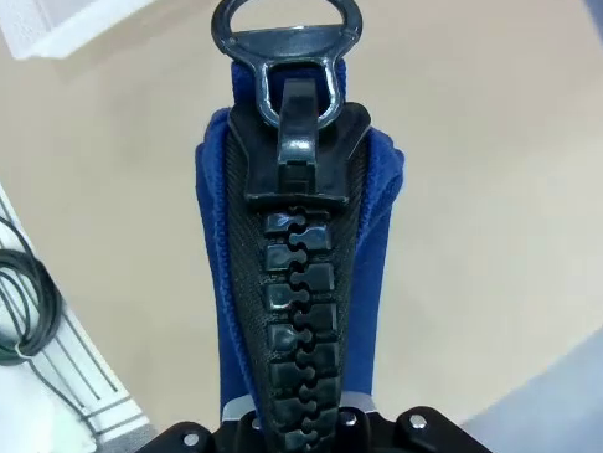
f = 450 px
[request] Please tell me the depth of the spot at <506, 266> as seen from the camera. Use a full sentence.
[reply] Along the camera's viewing axis, the spot at <506, 266> is 41 centimeters out.
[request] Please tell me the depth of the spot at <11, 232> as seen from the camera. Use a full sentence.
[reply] Along the camera's viewing axis, the spot at <11, 232> is 49 centimeters out.
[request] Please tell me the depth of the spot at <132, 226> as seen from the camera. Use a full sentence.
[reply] Along the camera's viewing axis, the spot at <132, 226> is 37 centimeters out.
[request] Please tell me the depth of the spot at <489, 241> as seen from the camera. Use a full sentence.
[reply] Along the camera's viewing axis, the spot at <489, 241> is 40 centimeters out.
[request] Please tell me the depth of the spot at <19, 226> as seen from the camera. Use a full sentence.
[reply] Along the camera's viewing axis, the spot at <19, 226> is 48 centimeters out.
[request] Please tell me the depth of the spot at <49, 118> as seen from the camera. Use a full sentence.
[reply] Along the camera's viewing axis, the spot at <49, 118> is 34 centimeters out.
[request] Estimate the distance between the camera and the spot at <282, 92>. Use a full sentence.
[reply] The distance between the lens and the spot at <282, 92> is 11 centimeters.
